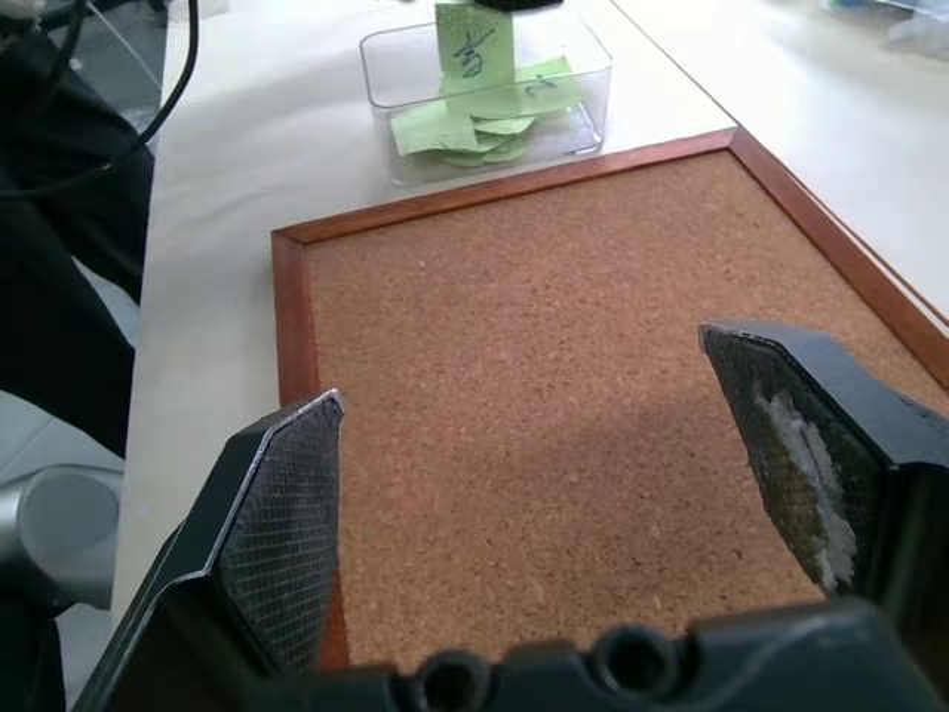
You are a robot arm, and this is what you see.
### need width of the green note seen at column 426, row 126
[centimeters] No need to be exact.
3

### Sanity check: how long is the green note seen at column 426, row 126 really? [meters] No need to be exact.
0.05

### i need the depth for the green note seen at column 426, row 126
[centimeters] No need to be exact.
36

